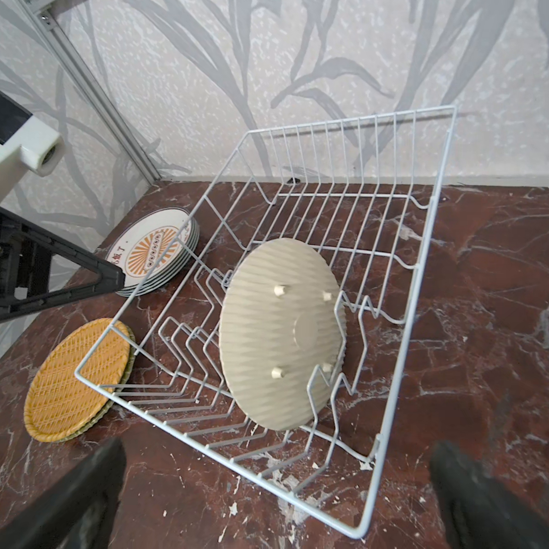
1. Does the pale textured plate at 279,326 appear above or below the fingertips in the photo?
above
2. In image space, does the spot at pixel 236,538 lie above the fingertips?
no
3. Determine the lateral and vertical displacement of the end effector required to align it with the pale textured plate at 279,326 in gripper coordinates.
right: 0.1 inches, then down: 3.3 inches
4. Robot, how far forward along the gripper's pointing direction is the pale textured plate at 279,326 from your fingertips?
roughly 7.1 inches
